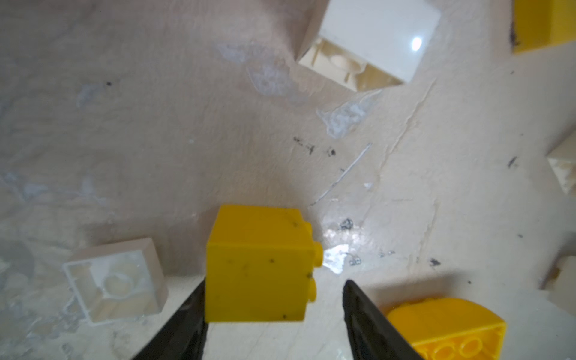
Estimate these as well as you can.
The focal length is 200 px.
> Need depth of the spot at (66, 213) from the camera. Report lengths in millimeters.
90 mm
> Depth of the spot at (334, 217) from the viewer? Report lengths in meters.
0.105 m
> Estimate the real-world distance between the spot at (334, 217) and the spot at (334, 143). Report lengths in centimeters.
3.6 cm
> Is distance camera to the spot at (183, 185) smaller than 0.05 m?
no
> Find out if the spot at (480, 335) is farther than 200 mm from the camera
no
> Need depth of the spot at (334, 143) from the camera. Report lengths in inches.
3.7 in
